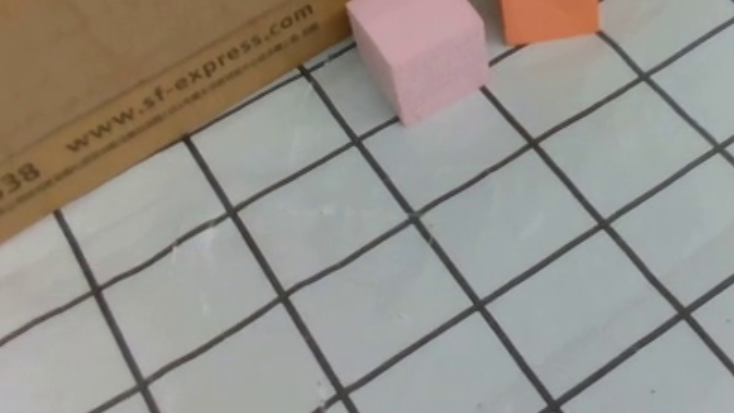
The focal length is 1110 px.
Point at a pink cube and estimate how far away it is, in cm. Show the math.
Location: (416, 26)
Edges: (368, 70), (476, 12)
Size in pixels = sqrt((476 - 368)^2 + (70 - 12)^2) = 123 px
True size ≈ 4.5 cm
Distance = focal length * true size / size in pixels = 1110 * 4.5 / 123 = 40.6 cm
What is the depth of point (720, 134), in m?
0.379
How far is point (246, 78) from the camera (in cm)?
40.1
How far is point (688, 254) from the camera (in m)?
0.352
